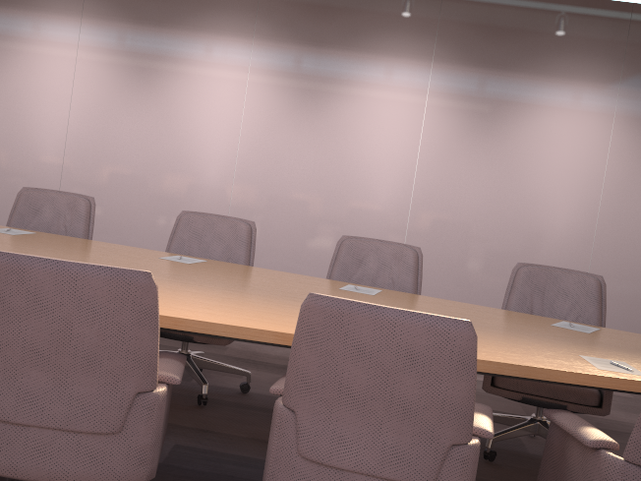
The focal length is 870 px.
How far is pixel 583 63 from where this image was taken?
7.44m

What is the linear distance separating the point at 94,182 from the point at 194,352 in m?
3.24

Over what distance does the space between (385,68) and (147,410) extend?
5510mm

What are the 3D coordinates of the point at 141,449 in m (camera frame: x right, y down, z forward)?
(-0.51, 0.59, 2.46)

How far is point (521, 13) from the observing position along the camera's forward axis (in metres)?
7.43

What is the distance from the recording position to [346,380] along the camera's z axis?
2.41m

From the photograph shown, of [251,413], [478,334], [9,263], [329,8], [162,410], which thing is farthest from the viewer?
[329,8]

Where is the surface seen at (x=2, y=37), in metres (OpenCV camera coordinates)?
(-2.86, -1.82, 7.63)

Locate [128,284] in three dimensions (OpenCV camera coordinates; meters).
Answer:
(-0.52, 0.12, 2.33)

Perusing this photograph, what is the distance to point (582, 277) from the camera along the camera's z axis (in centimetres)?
476

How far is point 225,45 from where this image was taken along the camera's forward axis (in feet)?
24.8

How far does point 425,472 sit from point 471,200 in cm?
533

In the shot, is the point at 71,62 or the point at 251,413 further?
the point at 71,62

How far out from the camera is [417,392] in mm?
2379

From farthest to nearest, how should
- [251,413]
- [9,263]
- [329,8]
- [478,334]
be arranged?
[329,8] → [251,413] → [478,334] → [9,263]

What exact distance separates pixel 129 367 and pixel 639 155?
239 inches

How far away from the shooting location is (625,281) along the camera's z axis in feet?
24.8

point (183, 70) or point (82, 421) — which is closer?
point (82, 421)

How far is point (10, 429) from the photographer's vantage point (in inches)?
93.3

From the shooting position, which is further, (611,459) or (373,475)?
(611,459)

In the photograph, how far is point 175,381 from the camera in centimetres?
258

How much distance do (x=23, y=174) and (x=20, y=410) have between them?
577 centimetres

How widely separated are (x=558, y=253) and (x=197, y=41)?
3.61m
